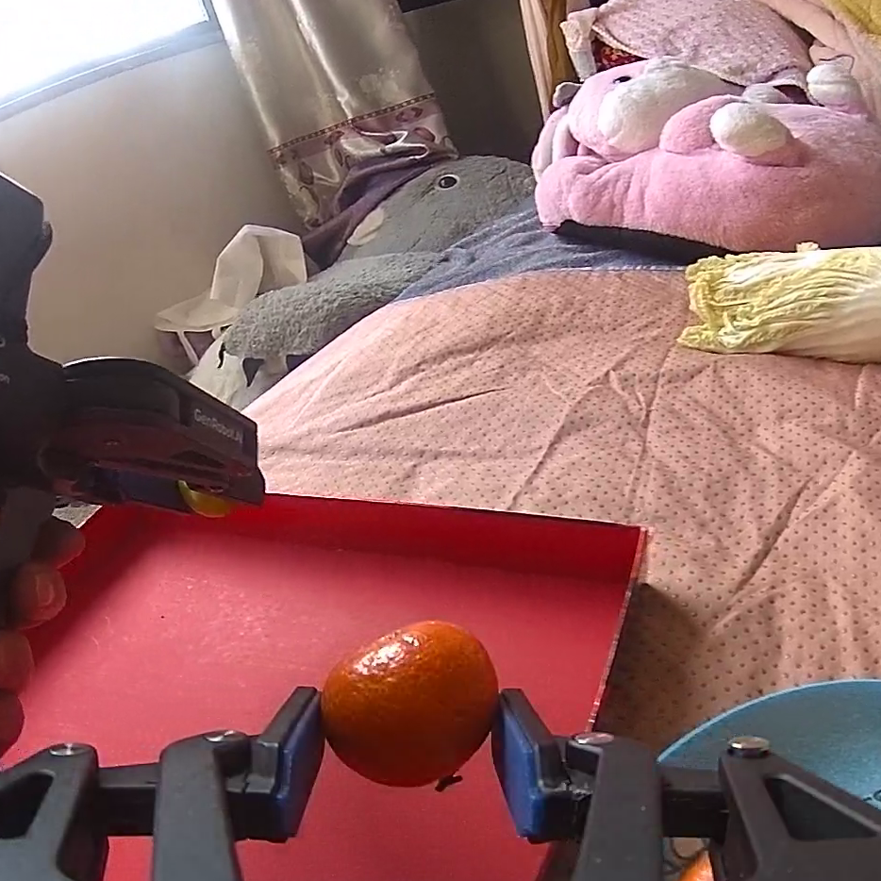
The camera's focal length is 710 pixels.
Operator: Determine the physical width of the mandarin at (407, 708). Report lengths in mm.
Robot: 34
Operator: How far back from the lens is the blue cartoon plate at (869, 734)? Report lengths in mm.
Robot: 212
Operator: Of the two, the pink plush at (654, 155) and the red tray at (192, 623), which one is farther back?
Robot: pink plush
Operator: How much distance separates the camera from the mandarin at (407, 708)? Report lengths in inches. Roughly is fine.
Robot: 5
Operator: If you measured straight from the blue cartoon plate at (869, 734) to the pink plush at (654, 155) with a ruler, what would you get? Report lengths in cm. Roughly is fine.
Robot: 54
